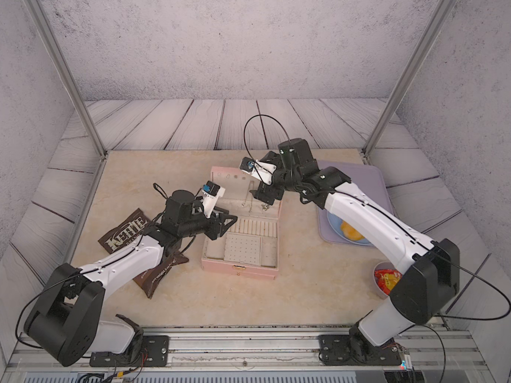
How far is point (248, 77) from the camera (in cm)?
101.5
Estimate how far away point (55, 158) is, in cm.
92.0
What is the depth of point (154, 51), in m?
0.944
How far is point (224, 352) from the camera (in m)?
0.758
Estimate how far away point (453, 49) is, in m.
0.811
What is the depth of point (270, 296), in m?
0.842
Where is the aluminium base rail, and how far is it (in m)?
(191, 351), 0.757 m
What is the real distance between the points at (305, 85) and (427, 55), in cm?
38.1
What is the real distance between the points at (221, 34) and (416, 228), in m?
0.935
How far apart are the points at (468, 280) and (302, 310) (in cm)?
45.7
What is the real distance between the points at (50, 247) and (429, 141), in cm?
127.0
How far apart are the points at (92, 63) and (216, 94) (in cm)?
44.4
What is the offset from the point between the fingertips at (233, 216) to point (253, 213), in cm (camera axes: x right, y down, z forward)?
7.0, 1.0, 11.5
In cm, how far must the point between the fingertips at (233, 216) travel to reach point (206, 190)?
14.1
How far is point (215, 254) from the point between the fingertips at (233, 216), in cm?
15.1
